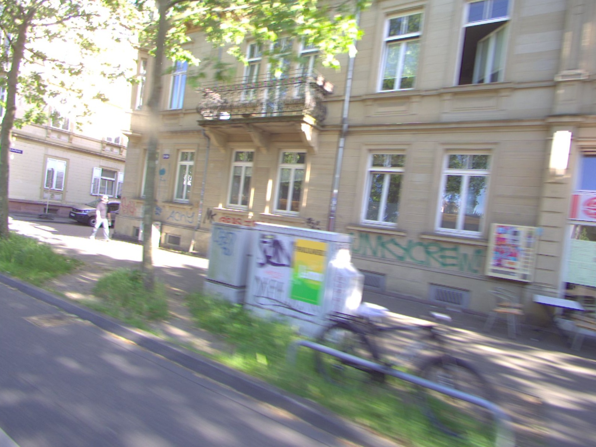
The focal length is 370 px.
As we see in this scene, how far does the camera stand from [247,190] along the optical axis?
44.6ft

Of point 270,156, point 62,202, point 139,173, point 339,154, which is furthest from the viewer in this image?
point 62,202

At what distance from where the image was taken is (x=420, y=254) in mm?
8868

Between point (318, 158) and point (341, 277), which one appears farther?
point (318, 158)

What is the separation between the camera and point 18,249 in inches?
323

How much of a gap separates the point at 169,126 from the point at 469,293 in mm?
12135

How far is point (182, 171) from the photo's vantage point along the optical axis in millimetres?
14726

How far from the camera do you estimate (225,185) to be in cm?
1260

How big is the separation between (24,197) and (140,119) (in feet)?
44.3

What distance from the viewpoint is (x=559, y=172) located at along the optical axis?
6.59 m

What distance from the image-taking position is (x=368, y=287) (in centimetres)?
952

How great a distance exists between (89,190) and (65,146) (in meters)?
3.09

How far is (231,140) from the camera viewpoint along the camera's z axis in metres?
12.5

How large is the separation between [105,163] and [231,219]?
19.4 metres

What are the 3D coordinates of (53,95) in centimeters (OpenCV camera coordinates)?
(-756, -381, 1179)

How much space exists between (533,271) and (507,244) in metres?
0.72

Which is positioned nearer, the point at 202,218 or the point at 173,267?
the point at 173,267

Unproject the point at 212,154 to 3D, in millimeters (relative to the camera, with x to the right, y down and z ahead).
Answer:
(-2957, -2302, 13003)

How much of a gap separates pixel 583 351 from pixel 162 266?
955 centimetres

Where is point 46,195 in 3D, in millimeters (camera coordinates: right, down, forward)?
(-16296, -1768, 24553)

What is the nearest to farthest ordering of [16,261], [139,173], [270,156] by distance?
[16,261] < [270,156] < [139,173]

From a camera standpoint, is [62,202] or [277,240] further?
[62,202]

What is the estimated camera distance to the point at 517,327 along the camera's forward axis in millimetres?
6636
